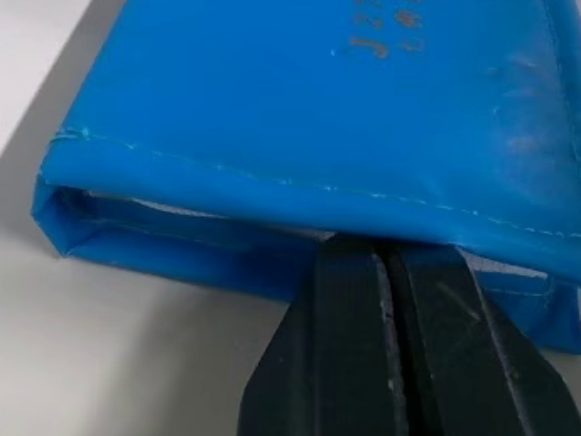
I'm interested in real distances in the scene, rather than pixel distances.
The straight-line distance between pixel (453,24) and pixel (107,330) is 3 inches.
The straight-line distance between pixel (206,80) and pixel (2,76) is 2 inches.
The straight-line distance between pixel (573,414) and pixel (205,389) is 2 inches.
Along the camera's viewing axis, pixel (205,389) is 4 inches out.
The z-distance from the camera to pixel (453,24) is 4 inches.
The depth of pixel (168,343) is 4 inches.
